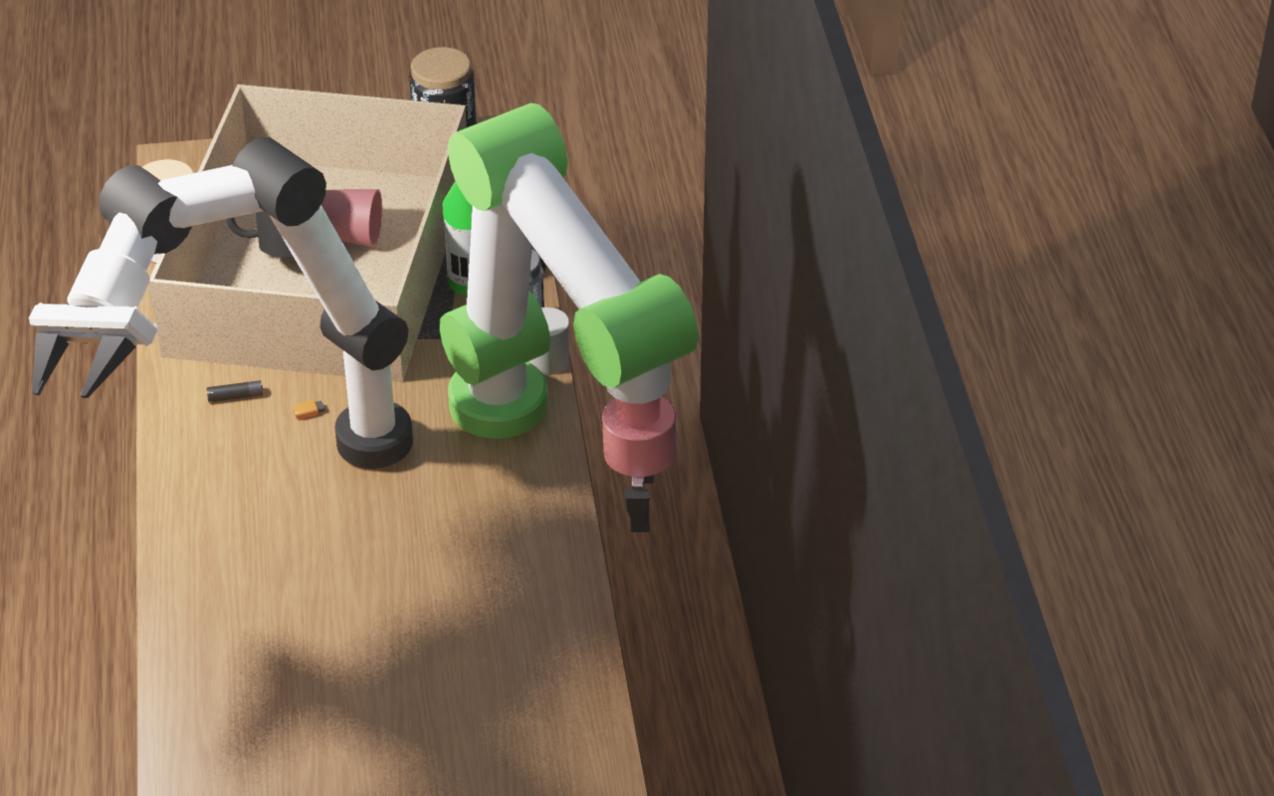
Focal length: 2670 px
Hey, which is nearer the camera, the spot at pixel [70, 262] or the battery at [234, 391]? battery at [234, 391]
Seen from the camera, which is farther off, the plug at [308, 409] or the spot at pixel [1156, 398]? spot at pixel [1156, 398]
Could you check which is nearer to the camera, the spot at pixel [864, 299] or the spot at pixel [457, 345]? spot at pixel [864, 299]
What distance is the spot at pixel [523, 424] from the camera at? (in metres) Leave out the unit. 3.12
Along the viewing direction, how far away is the spot at pixel [109, 481]? (in metres) Leave out the unit. 3.94
